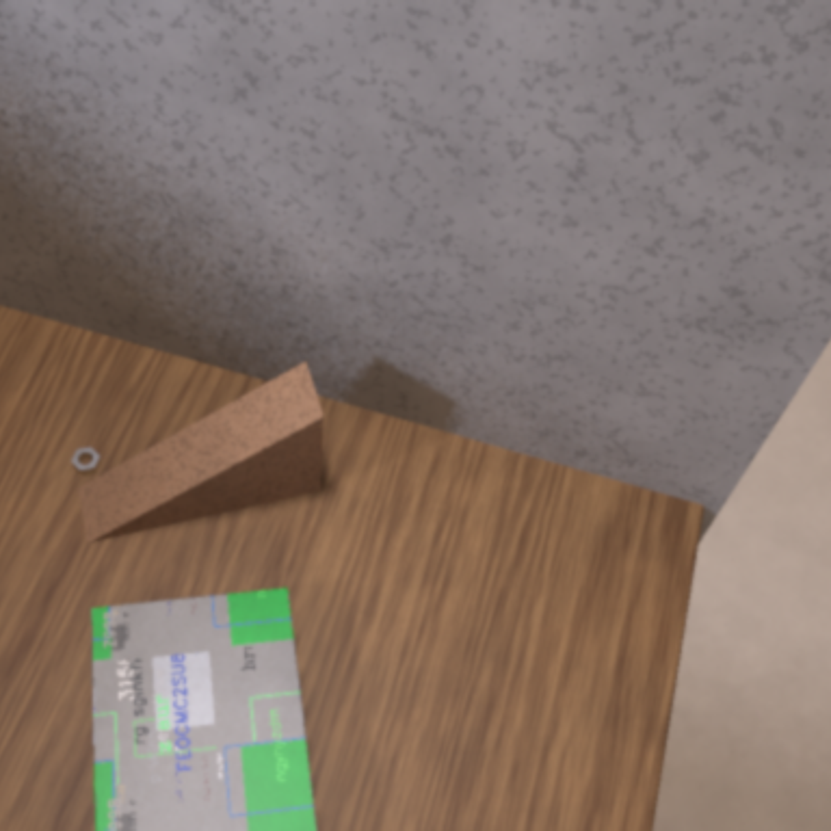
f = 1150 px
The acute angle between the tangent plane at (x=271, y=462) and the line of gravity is 0 degrees.
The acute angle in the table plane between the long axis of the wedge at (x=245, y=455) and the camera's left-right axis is 18 degrees.
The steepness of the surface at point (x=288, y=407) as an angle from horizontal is 30 degrees.
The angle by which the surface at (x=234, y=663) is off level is 0 degrees.
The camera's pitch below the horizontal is 56 degrees.
